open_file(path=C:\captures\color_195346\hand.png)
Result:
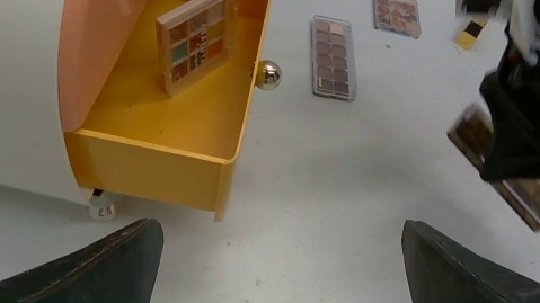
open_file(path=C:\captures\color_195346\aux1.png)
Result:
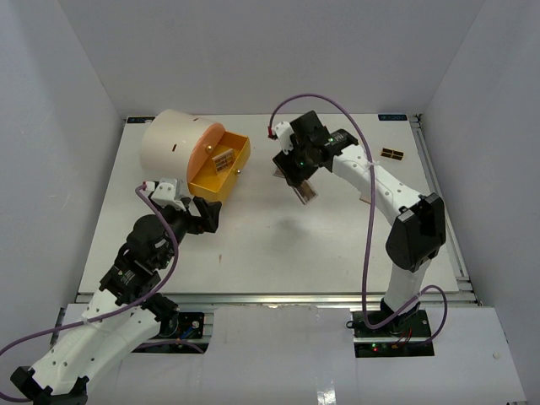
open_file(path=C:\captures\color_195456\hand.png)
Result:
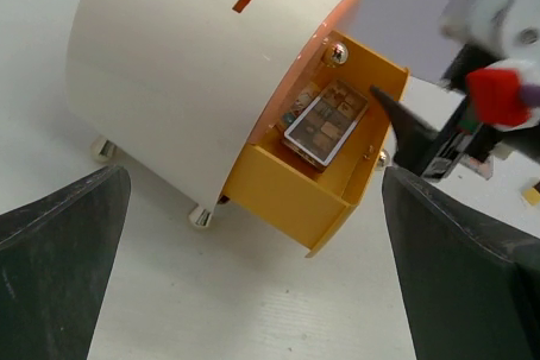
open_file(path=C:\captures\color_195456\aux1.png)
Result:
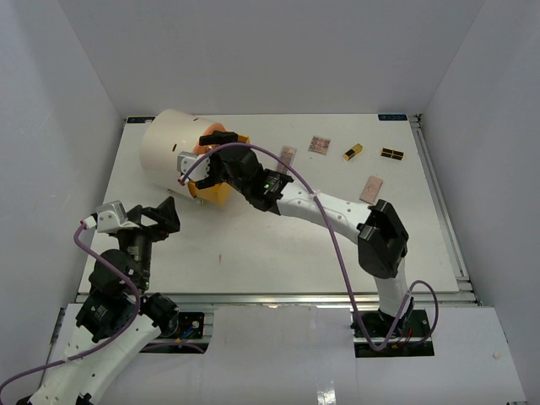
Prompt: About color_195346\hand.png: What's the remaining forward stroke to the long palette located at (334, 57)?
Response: About 0.390 metres along the axis.

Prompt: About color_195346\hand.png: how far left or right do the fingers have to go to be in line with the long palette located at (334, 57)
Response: I'd say 0.051 metres right.

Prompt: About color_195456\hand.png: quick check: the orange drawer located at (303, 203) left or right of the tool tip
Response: Easy: right.

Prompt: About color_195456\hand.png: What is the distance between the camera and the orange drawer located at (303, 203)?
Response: Estimated at 0.353 metres.

